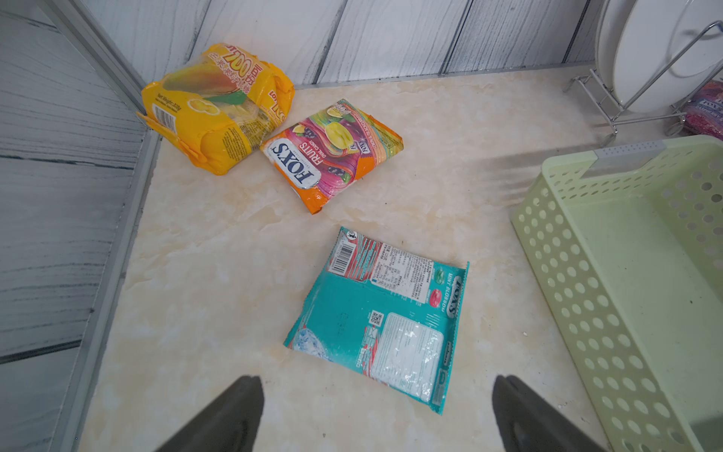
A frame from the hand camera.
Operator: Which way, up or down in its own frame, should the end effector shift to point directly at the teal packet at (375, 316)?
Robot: Down
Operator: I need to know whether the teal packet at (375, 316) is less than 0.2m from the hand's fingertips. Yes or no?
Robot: Yes
